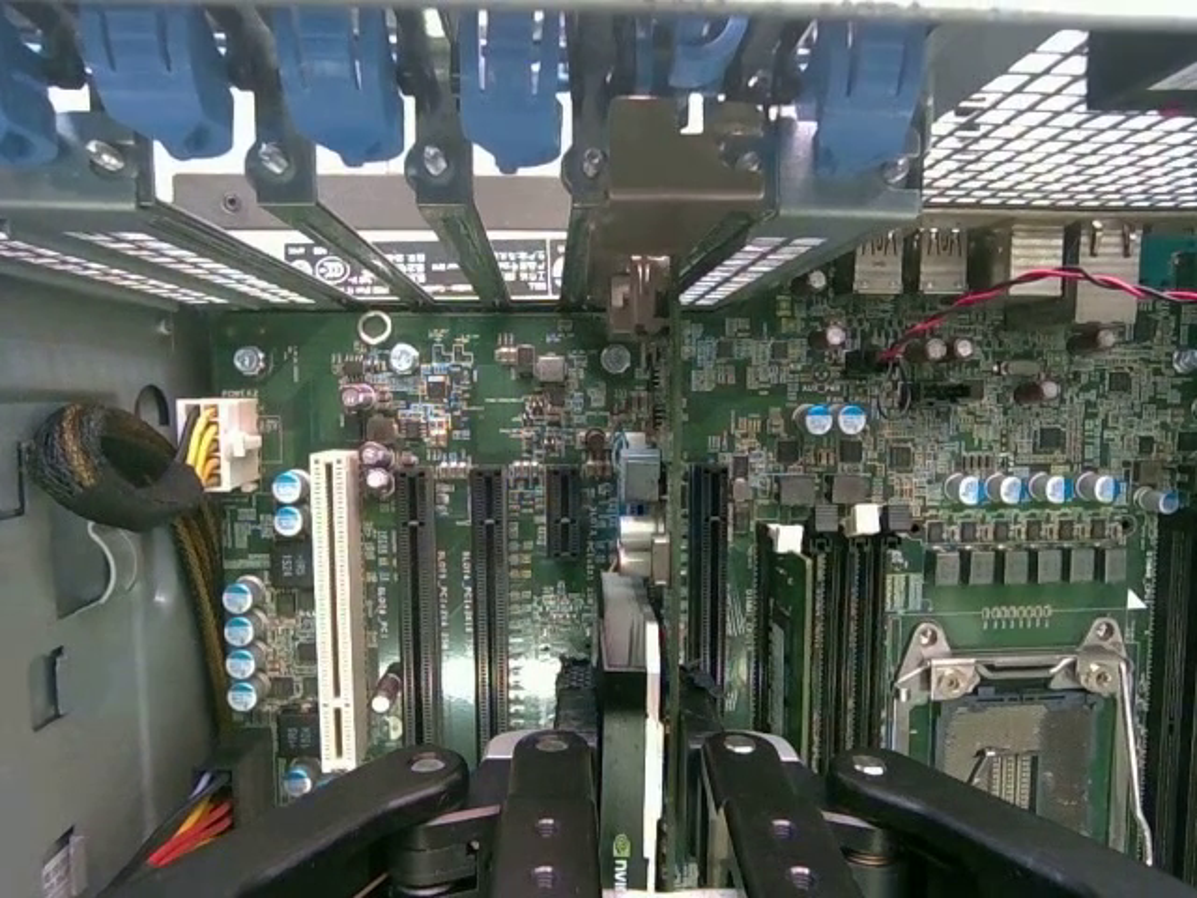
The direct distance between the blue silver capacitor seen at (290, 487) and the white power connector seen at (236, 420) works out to 23 mm.
